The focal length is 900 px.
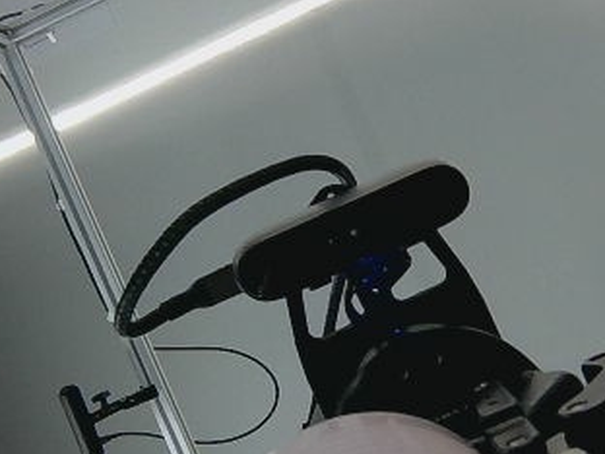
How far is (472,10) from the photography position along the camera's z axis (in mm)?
2522

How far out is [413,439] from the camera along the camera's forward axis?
7.20 inches

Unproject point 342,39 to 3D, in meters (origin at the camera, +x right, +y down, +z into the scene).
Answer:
(0.114, -0.530, 2.590)

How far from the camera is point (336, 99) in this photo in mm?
2595

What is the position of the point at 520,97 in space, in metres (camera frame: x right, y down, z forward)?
(0.607, -0.359, 2.507)

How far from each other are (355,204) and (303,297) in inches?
1.73

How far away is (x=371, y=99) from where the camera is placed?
101.46 inches

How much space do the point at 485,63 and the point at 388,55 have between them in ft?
0.89

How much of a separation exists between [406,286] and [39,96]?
1227mm

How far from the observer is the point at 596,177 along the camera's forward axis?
8.125ft

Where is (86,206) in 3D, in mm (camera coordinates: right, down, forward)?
(-339, -31, 1439)

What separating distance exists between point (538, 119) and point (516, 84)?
114 mm

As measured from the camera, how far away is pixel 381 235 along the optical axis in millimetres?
317

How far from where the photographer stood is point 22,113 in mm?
1444

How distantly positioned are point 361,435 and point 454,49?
8.003 feet

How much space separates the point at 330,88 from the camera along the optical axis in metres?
2.60

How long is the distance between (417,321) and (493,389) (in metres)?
0.05

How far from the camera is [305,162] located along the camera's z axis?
38.8cm
